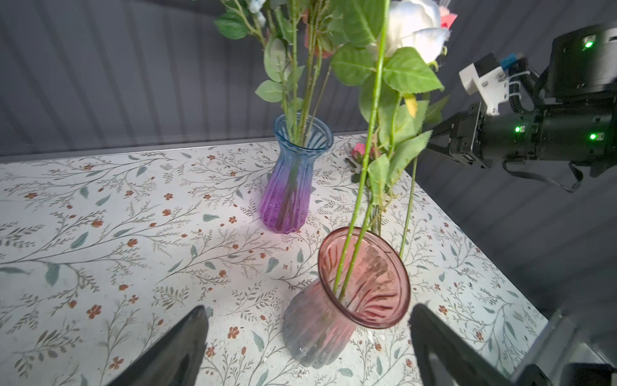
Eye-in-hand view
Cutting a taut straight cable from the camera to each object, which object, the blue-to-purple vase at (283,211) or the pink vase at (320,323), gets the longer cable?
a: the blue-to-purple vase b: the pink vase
a
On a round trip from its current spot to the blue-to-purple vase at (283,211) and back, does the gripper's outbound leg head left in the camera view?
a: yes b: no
a
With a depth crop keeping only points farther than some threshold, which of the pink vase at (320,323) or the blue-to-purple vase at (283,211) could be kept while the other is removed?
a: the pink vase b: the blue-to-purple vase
b
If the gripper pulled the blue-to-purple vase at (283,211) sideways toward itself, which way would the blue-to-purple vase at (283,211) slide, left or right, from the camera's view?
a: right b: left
a
